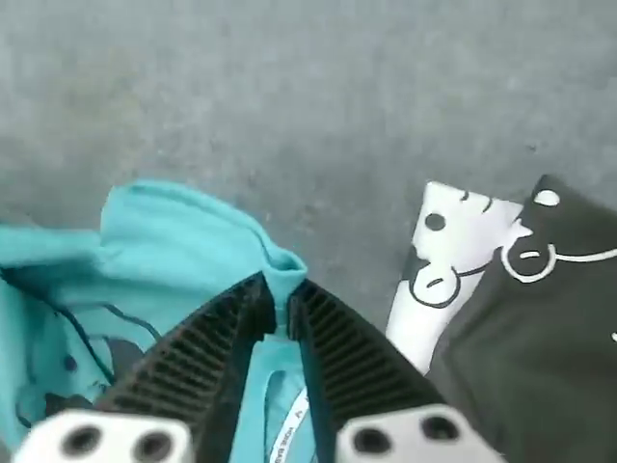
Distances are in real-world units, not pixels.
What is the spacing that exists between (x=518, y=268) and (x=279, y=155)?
0.144m

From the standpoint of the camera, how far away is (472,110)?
0.257m

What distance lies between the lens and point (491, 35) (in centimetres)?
25.5

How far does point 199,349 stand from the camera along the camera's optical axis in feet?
0.329

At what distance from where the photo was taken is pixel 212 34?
0.253 m

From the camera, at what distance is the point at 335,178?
257 millimetres

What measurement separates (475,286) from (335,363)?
17.1 centimetres

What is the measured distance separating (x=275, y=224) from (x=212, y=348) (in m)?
0.160

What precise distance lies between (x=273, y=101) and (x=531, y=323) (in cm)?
18.6

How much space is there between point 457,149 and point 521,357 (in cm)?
11.9

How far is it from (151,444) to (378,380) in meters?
0.045

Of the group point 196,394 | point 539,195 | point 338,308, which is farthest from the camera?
point 539,195

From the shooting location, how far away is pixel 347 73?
0.255 meters

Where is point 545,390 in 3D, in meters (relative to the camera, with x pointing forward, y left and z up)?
(0.229, -0.126, -0.085)

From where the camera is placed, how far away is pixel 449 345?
9.49 inches

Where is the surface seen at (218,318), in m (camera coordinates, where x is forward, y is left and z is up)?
(0.111, 0.021, -0.023)

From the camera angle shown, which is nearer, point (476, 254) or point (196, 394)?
point (196, 394)

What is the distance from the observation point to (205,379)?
92mm

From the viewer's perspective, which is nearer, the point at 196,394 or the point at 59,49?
the point at 196,394

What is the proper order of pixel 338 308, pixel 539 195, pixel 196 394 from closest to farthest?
1. pixel 196 394
2. pixel 338 308
3. pixel 539 195

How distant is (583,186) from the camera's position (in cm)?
26.0

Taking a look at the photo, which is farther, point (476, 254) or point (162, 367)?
point (476, 254)

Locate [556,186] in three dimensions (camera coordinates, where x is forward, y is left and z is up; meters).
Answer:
(0.238, -0.137, 0.022)
